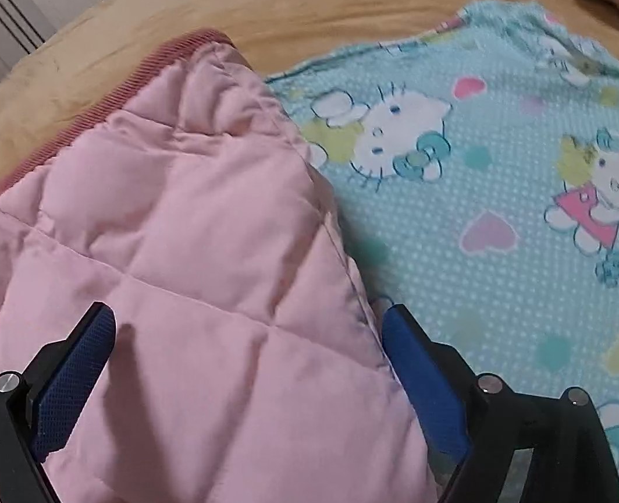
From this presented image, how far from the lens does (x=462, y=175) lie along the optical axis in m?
0.22

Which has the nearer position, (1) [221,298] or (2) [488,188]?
(1) [221,298]

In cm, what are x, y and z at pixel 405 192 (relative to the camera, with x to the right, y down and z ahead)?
(6.4, -3.7, 22.6)

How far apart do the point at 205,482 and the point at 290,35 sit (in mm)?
425

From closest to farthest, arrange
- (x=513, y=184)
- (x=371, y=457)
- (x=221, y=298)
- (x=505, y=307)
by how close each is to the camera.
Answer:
1. (x=371, y=457)
2. (x=221, y=298)
3. (x=505, y=307)
4. (x=513, y=184)

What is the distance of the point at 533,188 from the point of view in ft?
0.66

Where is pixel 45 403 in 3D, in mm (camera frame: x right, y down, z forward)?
(-58, 37, 60)

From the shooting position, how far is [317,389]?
0.11m

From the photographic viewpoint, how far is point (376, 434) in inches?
4.01

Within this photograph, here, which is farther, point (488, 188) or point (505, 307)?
point (488, 188)

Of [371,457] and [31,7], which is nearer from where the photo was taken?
[371,457]

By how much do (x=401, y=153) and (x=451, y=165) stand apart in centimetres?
3.7

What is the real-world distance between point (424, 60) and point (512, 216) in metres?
0.17

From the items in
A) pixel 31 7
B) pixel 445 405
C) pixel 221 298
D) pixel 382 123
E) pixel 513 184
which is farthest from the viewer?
pixel 31 7

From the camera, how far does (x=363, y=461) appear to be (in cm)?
9.8

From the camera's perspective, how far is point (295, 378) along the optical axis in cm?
10.9

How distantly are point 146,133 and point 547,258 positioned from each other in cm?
23.1

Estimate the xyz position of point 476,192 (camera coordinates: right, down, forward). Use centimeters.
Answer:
(11.0, -3.4, 21.2)

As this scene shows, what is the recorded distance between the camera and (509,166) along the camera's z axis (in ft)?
0.70

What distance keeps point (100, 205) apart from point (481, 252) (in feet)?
0.67

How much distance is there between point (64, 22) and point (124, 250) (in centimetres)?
256.5

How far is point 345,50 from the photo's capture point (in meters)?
0.30

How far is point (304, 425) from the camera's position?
10.2 centimetres
